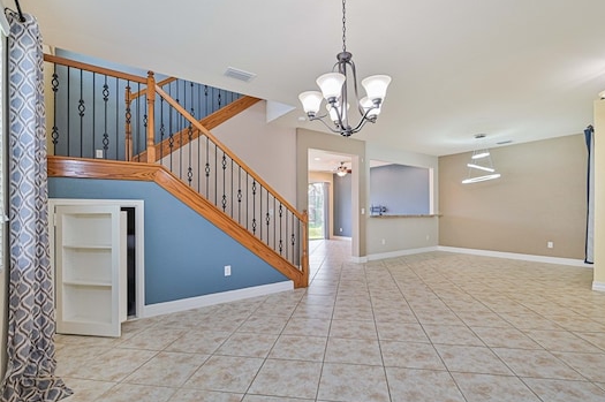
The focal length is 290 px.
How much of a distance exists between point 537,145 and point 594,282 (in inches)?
138

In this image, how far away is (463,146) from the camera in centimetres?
710

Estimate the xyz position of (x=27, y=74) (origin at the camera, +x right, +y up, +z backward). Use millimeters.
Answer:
(-1739, 794, -1903)

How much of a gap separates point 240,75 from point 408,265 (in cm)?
486

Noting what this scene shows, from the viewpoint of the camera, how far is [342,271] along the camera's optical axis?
555 cm

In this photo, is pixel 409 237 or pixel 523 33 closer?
pixel 523 33

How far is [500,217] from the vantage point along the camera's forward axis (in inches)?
274

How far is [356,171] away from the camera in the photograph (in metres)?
6.55

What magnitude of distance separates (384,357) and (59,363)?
2493 millimetres

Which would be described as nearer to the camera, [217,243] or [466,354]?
[466,354]

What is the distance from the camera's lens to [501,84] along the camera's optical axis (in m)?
3.65

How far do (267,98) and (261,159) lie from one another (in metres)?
1.30

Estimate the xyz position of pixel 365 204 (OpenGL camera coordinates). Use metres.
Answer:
(1.44, -0.10, -6.58)

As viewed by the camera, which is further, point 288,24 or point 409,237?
point 409,237

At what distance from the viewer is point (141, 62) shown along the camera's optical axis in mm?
3140

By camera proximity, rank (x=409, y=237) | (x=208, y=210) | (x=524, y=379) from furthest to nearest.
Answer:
(x=409, y=237) > (x=208, y=210) > (x=524, y=379)

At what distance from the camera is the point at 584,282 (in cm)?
449

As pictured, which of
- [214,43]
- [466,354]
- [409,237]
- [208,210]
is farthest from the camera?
[409,237]

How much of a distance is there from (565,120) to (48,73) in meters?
7.94

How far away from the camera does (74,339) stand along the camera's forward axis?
2606 mm

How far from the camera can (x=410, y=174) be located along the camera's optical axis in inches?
375

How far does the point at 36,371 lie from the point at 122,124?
3.67m

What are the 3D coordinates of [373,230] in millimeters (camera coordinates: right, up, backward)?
(1694, -729, -6844)
